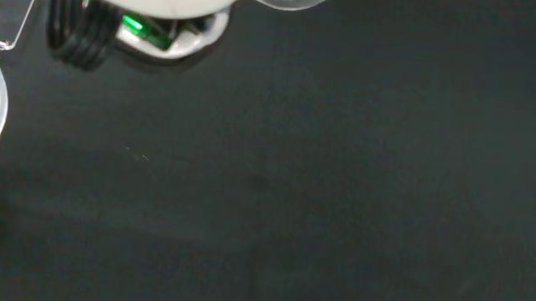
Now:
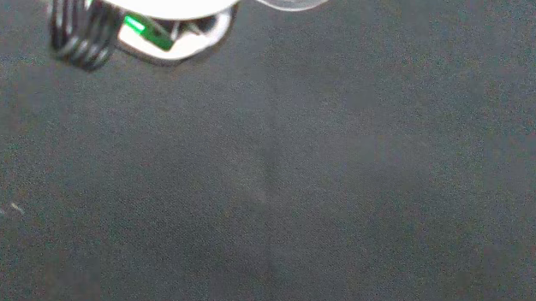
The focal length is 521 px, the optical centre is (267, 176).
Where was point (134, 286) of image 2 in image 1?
[200, 199]
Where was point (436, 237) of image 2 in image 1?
[347, 201]
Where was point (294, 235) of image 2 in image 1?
[276, 188]
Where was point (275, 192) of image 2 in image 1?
[268, 167]
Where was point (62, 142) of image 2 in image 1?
[167, 128]
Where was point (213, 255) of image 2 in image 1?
[237, 191]
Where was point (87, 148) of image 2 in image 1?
[179, 132]
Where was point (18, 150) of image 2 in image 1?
[147, 128]
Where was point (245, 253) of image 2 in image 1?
[252, 193]
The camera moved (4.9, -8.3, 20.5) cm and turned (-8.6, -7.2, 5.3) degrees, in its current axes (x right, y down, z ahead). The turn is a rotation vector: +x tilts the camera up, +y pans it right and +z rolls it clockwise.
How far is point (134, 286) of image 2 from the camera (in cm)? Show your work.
In image 1: (200, 199)
Lens distortion: small
Without the rotation = (200, 199) rotated by (8.6, 7.2, -5.3) degrees = (265, 124)
Shift in y = 124 - 286 = -162 px
Pixels from centre = 124 - 176 = -52 px
Depth = (focal length · move down - pixels from centre · move ahead) / shift = (521 · (-8.3) - (-52) · 20.5) / (-162) = (-4324.3 - (-1066)) / (-162) = -3258.3 / (-162) = 20.1 cm
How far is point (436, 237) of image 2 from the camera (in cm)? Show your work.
In image 1: (347, 201)
Lens distortion: small
Without the rotation = (347, 201) rotated by (8.6, 7.2, -5.3) degrees = (415, 111)
Shift in y = 111 - 237 = -126 px
Pixels from centre = 111 - 176 = -65 px
Depth = (focal length · move down - pixels from centre · move ahead) / shift = (521 · (-8.3) - (-65) · 20.5) / (-126) = (-4324.3 - (-1332.5)) / (-126) = -2991.8 / (-126) = 23.7 cm
